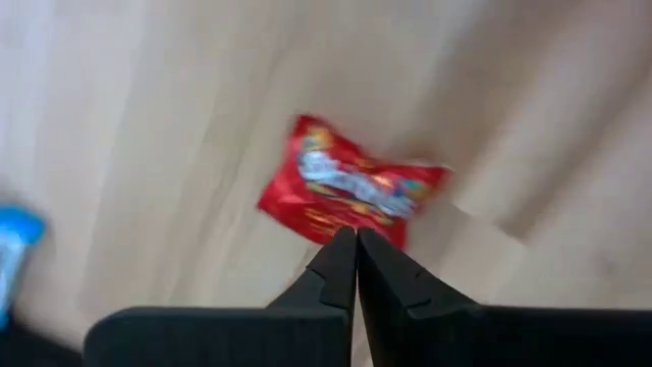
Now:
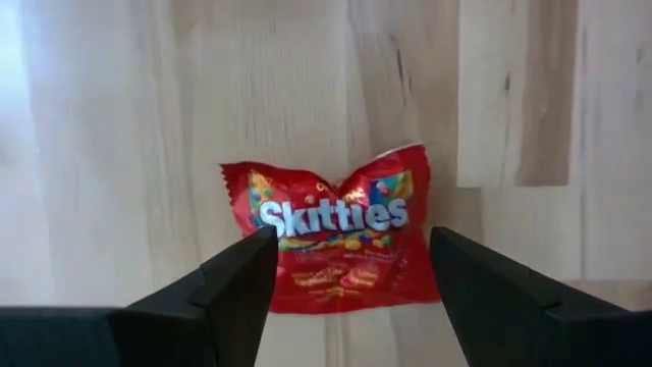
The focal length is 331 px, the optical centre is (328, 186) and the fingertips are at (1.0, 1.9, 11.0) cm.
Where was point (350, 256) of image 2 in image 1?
[354, 216]
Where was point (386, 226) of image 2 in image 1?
[390, 210]
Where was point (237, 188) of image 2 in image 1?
[300, 131]
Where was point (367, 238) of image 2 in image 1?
[372, 211]
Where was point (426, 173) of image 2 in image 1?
[438, 188]
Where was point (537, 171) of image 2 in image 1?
[512, 224]
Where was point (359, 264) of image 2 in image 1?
[357, 224]
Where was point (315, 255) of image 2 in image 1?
[329, 202]
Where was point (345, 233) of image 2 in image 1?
[358, 201]
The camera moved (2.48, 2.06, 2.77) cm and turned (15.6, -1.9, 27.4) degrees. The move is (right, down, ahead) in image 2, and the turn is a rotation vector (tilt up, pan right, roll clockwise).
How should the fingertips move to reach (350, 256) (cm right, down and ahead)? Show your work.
Same point in image 1: (354, 216)
Lens distortion: small
Corrected for the turn = (354, 216) rotated by (-15.6, 1.9, -27.4) degrees = (400, 289)
Parallax in x = 400 - 350 = 50 px
Pixels from centre = 400 - 328 = 72 px
Depth = (focal length * move right - pixels from centre * move ahead) / parallax = (331 * 2.48 - 72 * 2.77) / 50 = (820.88 - 199.44) / 50 = 621.44 / 50 = 12.4 cm
Right of the camera = (x - centre x) * depth / focal length = (350 - 328) * 12.4 / 331 = 0.8 cm
Down from the camera = (y - centre y) * depth / focal length = (256 - 186) * 12.4 / 331 = 2.6 cm
From the fingertips = (right, down, depth) - fingertips = (0.8, 2.6, 12.4) - (1.0, 1.9, 11.0) = (-0.2, 0.7, 1.4) cm
Would the fingertips close on that exact spot? maybe
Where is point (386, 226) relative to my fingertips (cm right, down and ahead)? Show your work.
Same point in image 1: (390, 210)
Lens distortion: small
Corrected for the turn = (390, 210) rotated by (-15.6, 1.9, -27.4) degrees = (430, 265)
Parallax in x = 430 - 386 = 44 px
Pixels from centre = 430 - 328 = 102 px
Depth = (focal length * move right - pixels from centre * move ahead) / parallax = (331 * 2.48 - 102 * 2.77) / 44 = (820.88 - 282.54) / 44 = 538.34 / 44 = 12.2 cm
Right of the camera = (x - centre x) * depth / focal length = (386 - 328) * 12.2 / 331 = 2.1 cm
Down from the camera = (y - centre y) * depth / focal length = (226 - 186) * 12.2 / 331 = 1.5 cm
From the fingertips = (right, down, depth) - fingertips = (2.1, 1.5, 12.2) - (1.0, 1.9, 11.0) = (1.1, -0.4, 1.2) cm
Would the fingertips close on that exact spot? maybe
